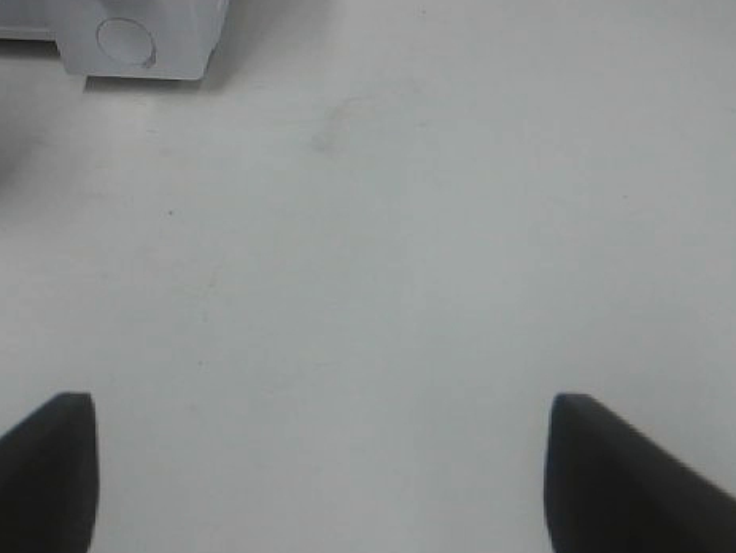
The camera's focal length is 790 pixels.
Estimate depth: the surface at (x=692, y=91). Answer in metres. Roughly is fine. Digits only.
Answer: 0.53
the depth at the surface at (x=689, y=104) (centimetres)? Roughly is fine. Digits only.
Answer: 52
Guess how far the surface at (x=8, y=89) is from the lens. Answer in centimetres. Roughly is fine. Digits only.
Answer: 52
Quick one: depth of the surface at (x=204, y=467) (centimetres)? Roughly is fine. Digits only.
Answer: 37
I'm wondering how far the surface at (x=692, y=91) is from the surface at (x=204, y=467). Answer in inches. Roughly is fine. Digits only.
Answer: 15
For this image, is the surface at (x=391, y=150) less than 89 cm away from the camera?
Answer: yes
